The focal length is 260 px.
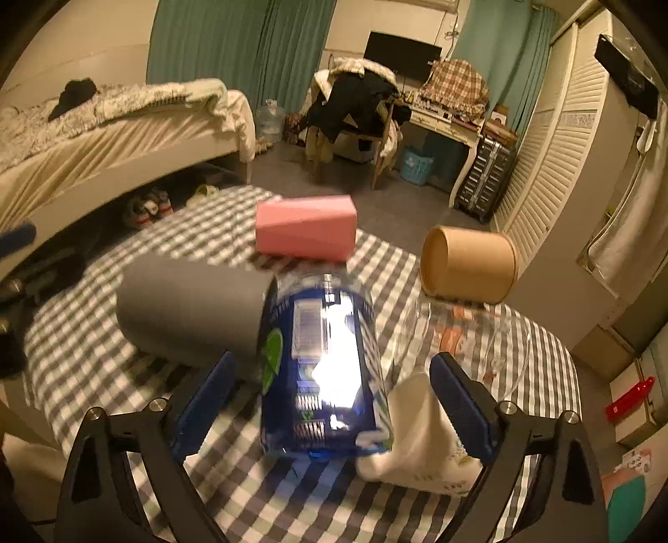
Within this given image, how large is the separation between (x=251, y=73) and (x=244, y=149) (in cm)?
228.4

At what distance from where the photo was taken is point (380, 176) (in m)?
2.114

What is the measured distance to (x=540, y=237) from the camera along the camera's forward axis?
0.942 meters

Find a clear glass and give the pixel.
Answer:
(464,338)

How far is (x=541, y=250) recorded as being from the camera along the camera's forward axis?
2.771 ft

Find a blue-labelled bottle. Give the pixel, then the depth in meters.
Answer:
(323, 368), 0.114 meters

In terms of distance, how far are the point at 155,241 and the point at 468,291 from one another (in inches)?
13.35

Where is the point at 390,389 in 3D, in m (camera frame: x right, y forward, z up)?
(0.043, 0.179, -0.082)

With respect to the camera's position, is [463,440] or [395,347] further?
[395,347]

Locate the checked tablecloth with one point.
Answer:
(96, 334)

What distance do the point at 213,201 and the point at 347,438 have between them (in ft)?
1.103

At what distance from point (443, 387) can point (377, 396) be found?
34mm

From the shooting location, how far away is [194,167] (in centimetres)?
143.5

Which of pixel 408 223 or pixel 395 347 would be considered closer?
pixel 395 347

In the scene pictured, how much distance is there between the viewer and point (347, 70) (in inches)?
43.59

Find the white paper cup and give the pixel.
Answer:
(422, 438)

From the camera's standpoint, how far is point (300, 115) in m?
2.378

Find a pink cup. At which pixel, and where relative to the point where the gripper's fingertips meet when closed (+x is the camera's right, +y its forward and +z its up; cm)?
(304, 227), offset (-2.9, 10.8, 8.6)

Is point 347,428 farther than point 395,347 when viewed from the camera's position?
No

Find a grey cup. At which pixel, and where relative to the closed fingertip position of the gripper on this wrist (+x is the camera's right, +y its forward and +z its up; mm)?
(188,309), offset (-81, -4, 21)

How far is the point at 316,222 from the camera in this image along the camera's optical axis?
0.236 metres

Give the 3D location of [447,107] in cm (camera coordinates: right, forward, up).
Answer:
(97.5, 168.9, 148.1)

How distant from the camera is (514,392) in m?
0.192
